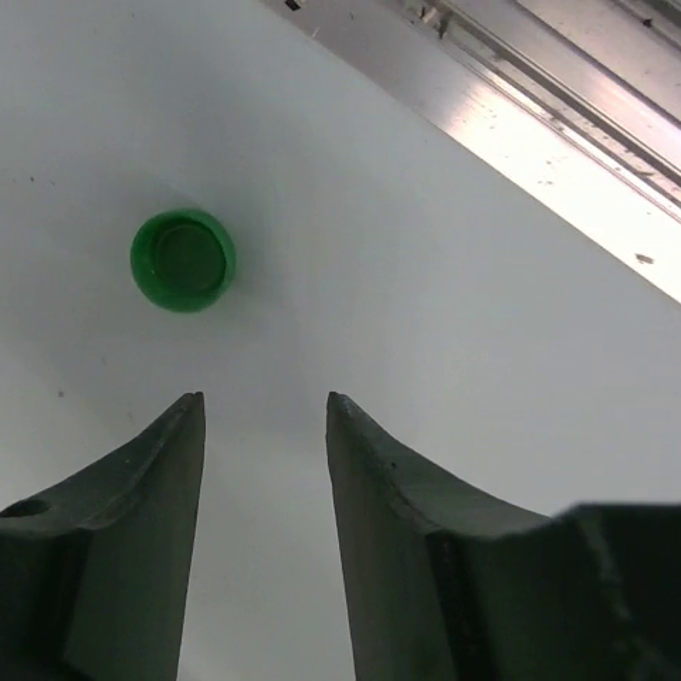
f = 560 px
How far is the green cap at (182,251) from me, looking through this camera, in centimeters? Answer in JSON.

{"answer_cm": 17.9}

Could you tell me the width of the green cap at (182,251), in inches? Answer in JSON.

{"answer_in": 1.3}

